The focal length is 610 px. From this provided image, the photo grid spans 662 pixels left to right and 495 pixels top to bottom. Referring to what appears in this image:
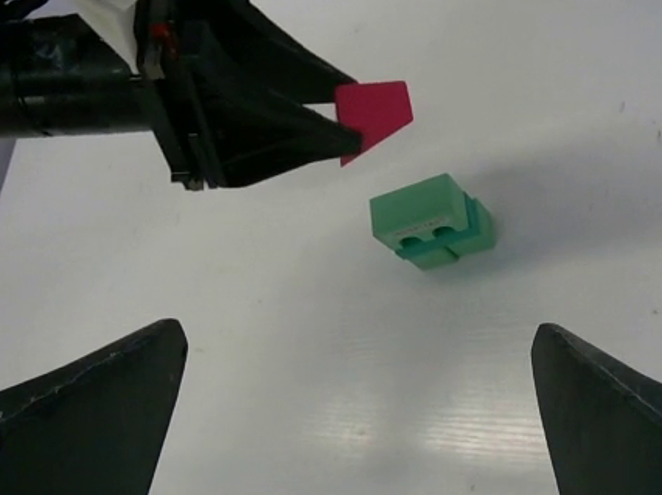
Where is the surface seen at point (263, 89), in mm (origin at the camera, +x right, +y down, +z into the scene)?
(-31, -75, 292)

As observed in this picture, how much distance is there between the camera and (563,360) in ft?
0.394

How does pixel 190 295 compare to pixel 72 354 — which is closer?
pixel 190 295

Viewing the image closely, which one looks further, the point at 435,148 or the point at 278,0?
the point at 278,0

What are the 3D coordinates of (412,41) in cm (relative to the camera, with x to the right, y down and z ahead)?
(7.4, -18.6, 54.8)

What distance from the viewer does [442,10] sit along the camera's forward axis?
0.541 meters

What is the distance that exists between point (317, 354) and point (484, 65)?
0.273 meters

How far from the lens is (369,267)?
0.492m

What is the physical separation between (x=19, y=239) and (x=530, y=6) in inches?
26.25

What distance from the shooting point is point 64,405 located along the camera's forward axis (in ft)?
0.323

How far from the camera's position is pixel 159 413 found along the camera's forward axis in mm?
137

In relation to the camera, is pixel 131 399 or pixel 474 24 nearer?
pixel 131 399

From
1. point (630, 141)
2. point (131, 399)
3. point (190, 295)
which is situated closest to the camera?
point (131, 399)

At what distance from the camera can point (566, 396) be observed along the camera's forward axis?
0.388ft

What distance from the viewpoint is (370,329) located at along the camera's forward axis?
473 mm

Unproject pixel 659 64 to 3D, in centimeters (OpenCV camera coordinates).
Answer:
(23.2, -13.0, 41.3)

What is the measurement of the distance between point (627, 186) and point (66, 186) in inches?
25.77

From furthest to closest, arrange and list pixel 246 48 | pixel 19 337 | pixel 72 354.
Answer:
pixel 19 337, pixel 72 354, pixel 246 48

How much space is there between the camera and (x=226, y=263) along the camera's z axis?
1.913ft

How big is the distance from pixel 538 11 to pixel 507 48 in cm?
3.9

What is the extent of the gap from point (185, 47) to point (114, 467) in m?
0.186

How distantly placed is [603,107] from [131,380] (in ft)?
1.326

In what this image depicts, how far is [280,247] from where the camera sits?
1.812 ft
